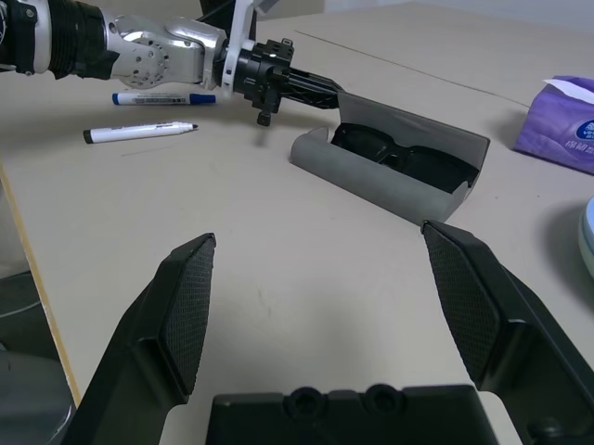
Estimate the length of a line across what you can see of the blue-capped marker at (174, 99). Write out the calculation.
Actual span ≈ 12.0 cm
Edges: (112, 99), (215, 99)
Apparent span = 215 - 112 = 103 px
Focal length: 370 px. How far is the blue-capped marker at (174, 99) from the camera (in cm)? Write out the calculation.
Depth = focal length * actual span / apparent span = 370 * 12.0 / 103 = 43.1 cm
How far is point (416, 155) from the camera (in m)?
0.32
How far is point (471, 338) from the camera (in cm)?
9.2
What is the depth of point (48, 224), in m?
0.27
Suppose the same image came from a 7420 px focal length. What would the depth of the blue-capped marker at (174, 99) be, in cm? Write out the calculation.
Depth = focal length * actual span / apparent span = 7420 * 12.0 / 103 = 864.5 cm
